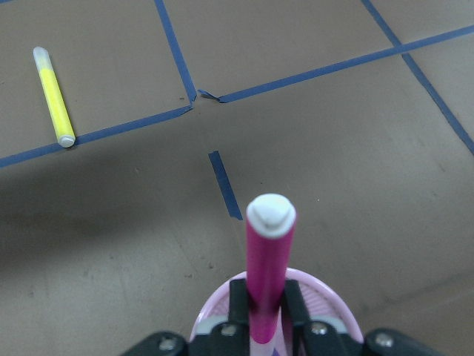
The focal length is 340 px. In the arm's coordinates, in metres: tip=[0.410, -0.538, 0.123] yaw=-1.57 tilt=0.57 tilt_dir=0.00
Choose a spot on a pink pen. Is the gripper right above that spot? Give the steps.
Pink pen: at (267, 266)
Going straight down, the gripper lands at: (264, 304)
Error right in the picture ≈ -0.001 m
Error up in the picture ≈ 0.007 m
Picture right, in the arm's axes = (cos(yaw), sin(yaw)) = (cos(-1.57), sin(-1.57)) = (0.001, -1.000)
Picture up, in the arm's axes = (-sin(yaw), cos(yaw)) = (1.000, 0.001)
Move = error right × picture right + error up × picture up = -0.001 × (0.001, -1.000) + 0.007 × (1.000, 0.001) = (0.007, 0.001) m
New position = tip + move = (0.410, -0.538) + (0.007, 0.001) = (0.417, -0.537) m
Length of the move = √(0.007² + 0.001²) = 0.007 m
Lined up (within 0.02 m)? 0.007 < 0.02, so yes
